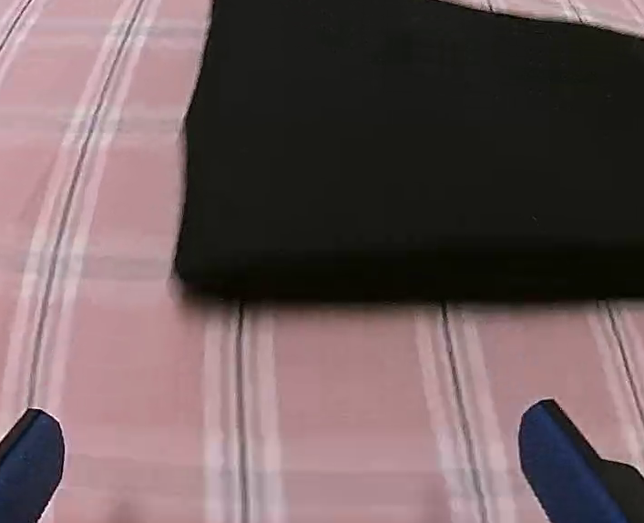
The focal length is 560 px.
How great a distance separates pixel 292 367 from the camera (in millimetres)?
197

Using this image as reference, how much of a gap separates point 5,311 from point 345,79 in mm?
172

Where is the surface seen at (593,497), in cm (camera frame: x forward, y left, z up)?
(8.1, -4.6, -4.0)

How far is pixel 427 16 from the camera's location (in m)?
0.273

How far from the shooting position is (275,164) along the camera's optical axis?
203mm

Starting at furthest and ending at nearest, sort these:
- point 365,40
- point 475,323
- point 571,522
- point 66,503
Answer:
point 365,40 > point 475,323 > point 66,503 > point 571,522

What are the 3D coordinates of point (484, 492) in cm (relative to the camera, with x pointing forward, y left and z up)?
(17.6, -5.7, -8.0)

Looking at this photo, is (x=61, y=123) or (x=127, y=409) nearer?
(x=127, y=409)

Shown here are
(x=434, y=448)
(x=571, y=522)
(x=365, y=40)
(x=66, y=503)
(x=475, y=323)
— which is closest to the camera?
(x=571, y=522)

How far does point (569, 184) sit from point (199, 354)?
0.523 ft

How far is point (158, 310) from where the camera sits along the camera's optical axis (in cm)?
20.4

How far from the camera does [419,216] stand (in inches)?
7.66

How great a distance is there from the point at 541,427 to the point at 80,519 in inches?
5.57

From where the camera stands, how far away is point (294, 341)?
7.98 inches

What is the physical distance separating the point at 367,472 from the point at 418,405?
0.102ft

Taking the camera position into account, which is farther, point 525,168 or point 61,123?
point 61,123

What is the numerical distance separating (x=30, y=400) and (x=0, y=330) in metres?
0.033

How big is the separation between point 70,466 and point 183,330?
0.065 meters

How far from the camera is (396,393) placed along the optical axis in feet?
0.639

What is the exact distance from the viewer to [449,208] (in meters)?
0.197

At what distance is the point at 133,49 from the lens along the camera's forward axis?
0.974 feet

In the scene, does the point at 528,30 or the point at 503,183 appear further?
the point at 528,30

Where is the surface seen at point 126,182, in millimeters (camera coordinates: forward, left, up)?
(238, 87, 35)
